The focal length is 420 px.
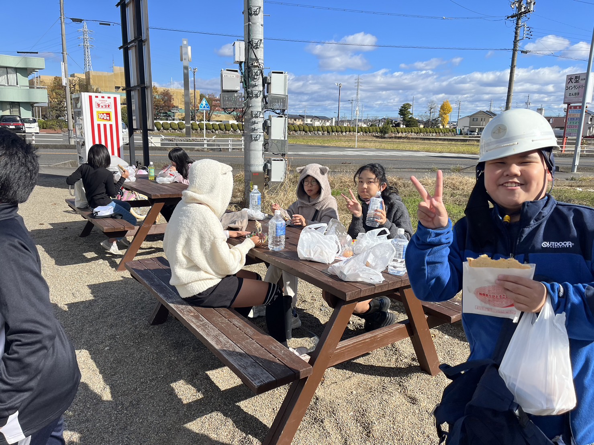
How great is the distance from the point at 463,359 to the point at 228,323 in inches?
71.9

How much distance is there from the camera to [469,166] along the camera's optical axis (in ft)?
54.7

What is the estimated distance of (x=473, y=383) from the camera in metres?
1.36

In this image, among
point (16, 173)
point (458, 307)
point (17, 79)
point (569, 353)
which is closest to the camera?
point (569, 353)

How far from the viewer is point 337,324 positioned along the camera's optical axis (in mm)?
2510

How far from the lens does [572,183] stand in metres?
12.2

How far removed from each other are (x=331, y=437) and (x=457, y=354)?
55.2 inches

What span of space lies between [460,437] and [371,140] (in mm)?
48076

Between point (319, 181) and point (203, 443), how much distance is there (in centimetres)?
240

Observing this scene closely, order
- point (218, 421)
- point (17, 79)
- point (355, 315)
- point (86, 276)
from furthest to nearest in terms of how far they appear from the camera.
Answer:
point (17, 79) → point (86, 276) → point (355, 315) → point (218, 421)

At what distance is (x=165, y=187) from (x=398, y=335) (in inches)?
158

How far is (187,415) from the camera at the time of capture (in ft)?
8.55

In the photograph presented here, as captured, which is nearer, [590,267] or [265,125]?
[590,267]

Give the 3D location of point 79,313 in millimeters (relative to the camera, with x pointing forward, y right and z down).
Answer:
(3979, -2041, 851)

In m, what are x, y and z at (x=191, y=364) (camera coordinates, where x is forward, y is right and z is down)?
(3.15, -0.79, 1.06)

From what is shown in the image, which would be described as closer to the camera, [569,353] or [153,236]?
[569,353]

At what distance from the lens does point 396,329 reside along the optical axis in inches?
116

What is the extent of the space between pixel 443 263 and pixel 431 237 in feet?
0.38

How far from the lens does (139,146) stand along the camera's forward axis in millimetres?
21266

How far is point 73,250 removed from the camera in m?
5.81

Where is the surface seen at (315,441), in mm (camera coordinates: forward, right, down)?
(2379, 106, 1232)

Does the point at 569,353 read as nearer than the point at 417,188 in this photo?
Yes

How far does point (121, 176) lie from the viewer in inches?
255
